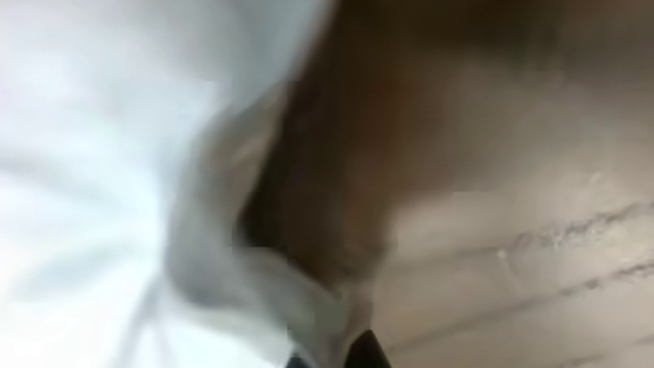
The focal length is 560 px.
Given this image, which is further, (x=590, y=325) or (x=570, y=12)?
(x=590, y=325)

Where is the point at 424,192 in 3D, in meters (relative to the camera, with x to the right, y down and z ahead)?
(0.020, 0.002, 0.115)

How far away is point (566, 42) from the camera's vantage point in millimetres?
95

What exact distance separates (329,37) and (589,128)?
0.051 m

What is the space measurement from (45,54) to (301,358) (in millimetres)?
88

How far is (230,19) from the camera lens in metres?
0.109

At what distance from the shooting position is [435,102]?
106 millimetres

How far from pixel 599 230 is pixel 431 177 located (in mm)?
34

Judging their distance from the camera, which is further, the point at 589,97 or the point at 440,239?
the point at 440,239

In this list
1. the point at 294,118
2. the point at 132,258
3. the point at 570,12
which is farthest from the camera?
the point at 132,258

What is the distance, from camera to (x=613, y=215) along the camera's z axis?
0.107m

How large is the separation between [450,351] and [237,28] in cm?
8.7

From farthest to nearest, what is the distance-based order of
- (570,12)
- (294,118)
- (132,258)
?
(132,258) → (294,118) → (570,12)

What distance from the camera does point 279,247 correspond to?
13.1 centimetres

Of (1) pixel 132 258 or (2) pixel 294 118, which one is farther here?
(1) pixel 132 258

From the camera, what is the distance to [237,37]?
0.110 meters

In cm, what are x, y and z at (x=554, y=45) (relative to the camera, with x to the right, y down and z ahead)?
(4.0, -2.4, 9.6)

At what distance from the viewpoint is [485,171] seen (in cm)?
11.0

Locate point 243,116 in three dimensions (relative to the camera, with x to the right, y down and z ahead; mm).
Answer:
(-17, -14, 117)

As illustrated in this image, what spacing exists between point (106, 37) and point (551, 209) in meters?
0.097

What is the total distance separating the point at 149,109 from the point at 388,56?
0.174 ft

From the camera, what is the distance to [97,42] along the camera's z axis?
0.385 ft

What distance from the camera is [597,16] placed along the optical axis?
92 mm
